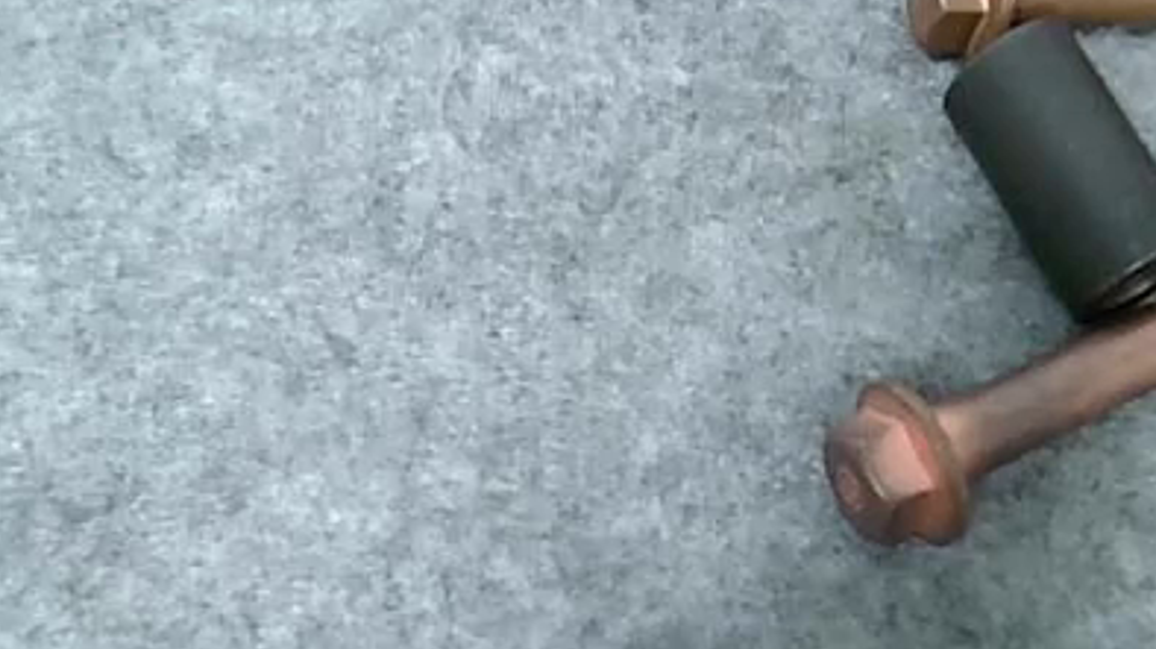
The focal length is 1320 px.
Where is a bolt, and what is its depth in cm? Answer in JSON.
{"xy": [1101, 362], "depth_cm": 15.8}
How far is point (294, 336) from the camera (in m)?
0.17
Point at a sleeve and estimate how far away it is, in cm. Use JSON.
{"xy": [1078, 160], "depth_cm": 15.9}
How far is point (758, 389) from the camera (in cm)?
16.6
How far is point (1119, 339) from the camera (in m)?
0.16
